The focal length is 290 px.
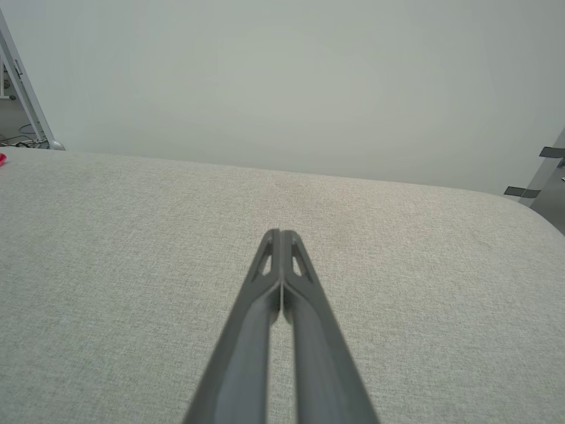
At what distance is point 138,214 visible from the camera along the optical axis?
1.095 ft

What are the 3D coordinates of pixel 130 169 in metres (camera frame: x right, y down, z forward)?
(-0.232, -0.064, 0.431)

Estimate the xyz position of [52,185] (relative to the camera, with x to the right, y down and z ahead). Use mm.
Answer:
(-316, -37, 377)

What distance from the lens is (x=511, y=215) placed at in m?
0.41

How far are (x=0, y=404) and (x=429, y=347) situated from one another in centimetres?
31.6

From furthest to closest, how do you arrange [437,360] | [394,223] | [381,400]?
[394,223] → [437,360] → [381,400]

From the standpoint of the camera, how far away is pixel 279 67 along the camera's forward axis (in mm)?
548

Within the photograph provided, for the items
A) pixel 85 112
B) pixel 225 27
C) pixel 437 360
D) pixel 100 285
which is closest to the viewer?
pixel 437 360

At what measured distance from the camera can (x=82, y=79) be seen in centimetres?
64.2

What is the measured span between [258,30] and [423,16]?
10.90 inches

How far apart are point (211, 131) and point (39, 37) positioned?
0.44 m

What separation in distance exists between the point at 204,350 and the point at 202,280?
66mm

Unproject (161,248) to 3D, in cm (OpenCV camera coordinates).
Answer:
(-12.5, 3.8, 29.3)

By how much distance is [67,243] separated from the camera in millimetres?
289

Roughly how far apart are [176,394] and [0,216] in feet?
1.03

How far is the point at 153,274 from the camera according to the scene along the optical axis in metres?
0.27

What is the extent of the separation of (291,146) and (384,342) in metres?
0.48

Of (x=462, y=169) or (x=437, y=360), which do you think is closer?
(x=437, y=360)

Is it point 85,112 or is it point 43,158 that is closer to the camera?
point 43,158

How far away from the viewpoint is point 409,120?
561mm

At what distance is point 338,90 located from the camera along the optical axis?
55.3 centimetres

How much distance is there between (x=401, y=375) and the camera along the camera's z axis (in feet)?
0.70

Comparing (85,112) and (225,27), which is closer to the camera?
(225,27)
